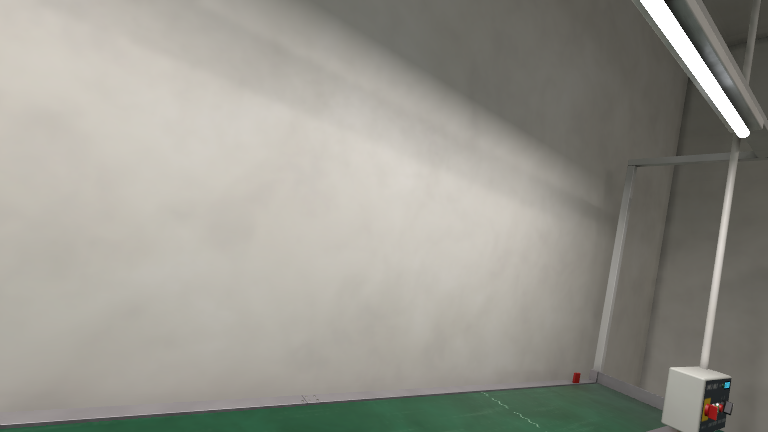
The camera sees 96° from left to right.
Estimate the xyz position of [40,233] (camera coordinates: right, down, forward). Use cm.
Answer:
(-59.1, 3.0, 60.3)

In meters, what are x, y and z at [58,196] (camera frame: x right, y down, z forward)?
(-0.570, -0.034, 0.613)

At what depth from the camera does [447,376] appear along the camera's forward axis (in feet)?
3.826

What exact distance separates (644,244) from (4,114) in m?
2.528

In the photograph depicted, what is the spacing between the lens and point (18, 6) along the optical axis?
57.3 cm

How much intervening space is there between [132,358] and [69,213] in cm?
29.8

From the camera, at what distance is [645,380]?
201.9 cm

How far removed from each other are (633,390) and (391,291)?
1134 mm

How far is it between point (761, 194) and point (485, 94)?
174.4cm

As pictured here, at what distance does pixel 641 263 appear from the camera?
6.428 feet

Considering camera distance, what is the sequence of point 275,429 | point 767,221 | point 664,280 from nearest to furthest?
1. point 275,429
2. point 767,221
3. point 664,280

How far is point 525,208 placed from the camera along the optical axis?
1.349 meters

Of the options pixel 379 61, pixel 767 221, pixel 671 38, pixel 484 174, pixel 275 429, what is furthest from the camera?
pixel 767 221

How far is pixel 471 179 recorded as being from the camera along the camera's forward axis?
117.7 centimetres

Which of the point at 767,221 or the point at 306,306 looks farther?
the point at 767,221

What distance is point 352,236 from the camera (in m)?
0.939

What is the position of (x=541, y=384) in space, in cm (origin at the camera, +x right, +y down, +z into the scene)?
(57.7, 61.7, 128.2)

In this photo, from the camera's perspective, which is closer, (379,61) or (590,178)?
(379,61)

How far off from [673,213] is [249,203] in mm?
2413

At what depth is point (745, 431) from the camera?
1.669 metres

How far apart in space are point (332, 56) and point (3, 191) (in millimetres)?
684

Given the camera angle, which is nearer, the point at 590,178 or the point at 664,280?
the point at 590,178

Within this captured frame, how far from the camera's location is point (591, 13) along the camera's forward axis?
153.0cm
